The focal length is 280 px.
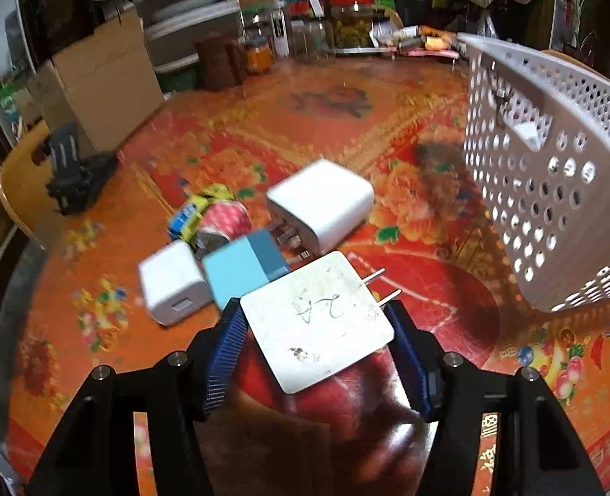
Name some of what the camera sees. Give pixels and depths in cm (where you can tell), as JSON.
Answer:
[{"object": "red flowered table", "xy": [413, 137], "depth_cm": 29.7}, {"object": "white perforated basket", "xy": [571, 191]}]

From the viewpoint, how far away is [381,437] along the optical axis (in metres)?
0.126

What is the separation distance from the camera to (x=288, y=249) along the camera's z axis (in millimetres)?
212

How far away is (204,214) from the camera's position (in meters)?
0.203

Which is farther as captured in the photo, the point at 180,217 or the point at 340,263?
the point at 180,217

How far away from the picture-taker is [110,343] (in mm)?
181

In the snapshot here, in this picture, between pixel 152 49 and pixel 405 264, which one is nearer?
pixel 405 264

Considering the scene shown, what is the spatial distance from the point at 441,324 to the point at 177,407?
16.1 cm

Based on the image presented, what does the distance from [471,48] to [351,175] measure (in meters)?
0.147

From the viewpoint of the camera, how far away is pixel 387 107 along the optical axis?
35.1cm

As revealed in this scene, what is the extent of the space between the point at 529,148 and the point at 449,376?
0.137 meters

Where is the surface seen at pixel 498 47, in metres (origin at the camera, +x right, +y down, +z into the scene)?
(0.182, -0.187, 0.161)

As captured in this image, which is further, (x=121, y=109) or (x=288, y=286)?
(x=121, y=109)

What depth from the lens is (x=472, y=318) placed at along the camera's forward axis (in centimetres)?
15.9

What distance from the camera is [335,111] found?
35.8 cm

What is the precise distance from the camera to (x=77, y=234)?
275 millimetres

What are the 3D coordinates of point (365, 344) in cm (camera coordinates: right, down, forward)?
(2.4, 3.8, 10.4)

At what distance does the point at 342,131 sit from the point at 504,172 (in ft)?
0.695
